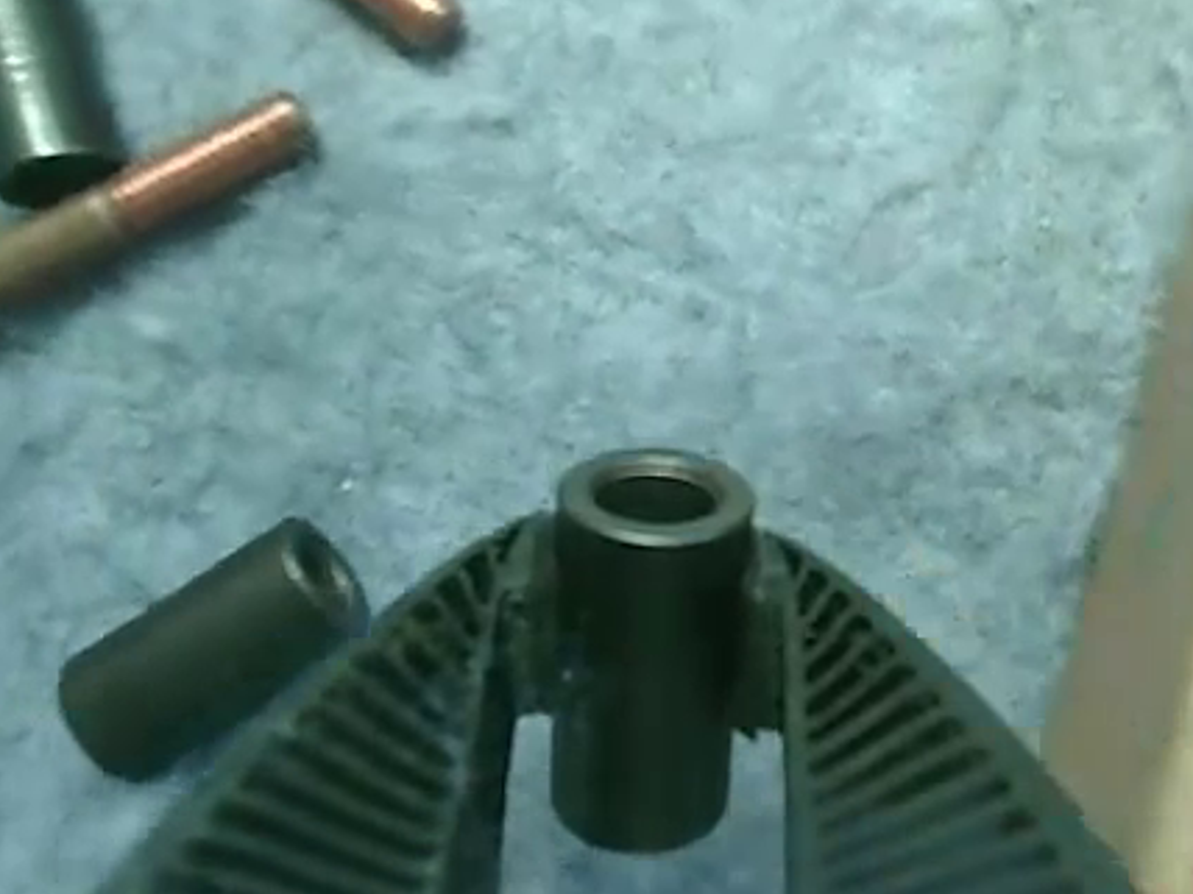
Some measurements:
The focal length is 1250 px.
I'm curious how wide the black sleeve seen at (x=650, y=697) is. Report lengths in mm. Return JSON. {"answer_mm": 18}
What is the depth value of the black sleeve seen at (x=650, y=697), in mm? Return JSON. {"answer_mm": 116}
